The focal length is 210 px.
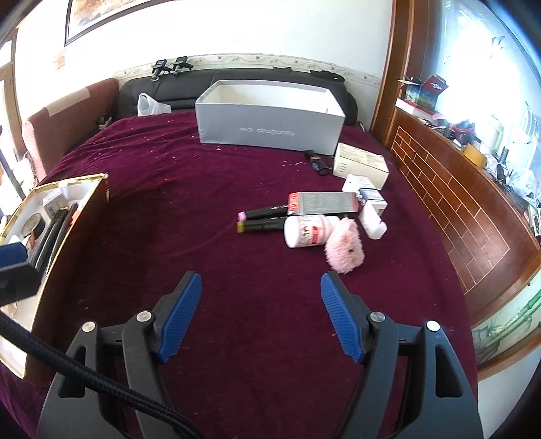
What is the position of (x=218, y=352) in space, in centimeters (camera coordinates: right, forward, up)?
(-3.5, 15.0, -11.1)

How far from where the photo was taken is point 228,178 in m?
0.329

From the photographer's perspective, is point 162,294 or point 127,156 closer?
point 162,294

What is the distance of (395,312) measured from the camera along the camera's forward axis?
17.9 cm

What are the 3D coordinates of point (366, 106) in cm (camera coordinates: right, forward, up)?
(86.9, 135.8, 95.4)

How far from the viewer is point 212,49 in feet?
3.717

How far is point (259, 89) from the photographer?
0.458m

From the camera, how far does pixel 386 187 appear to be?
0.350 m

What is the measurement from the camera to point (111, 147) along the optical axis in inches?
16.17

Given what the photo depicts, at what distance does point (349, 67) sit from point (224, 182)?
162.1cm

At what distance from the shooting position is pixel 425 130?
2.307ft

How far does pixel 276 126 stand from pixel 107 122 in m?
1.544

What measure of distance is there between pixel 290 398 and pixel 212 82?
5.040 ft

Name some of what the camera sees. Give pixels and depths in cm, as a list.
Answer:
- cream box (361, 163): 32.8 cm
- white bottle (307, 231): 21.8 cm
- red-ended box (321, 202): 24.8 cm
- small dark bottle (316, 162): 36.1 cm
- open grey shoebox (270, 131): 37.9 cm
- pink puff (345, 250): 20.0 cm

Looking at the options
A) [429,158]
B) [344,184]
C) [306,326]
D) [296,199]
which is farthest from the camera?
[429,158]

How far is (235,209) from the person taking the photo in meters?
0.279

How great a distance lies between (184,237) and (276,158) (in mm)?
237

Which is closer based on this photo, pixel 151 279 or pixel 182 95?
pixel 151 279
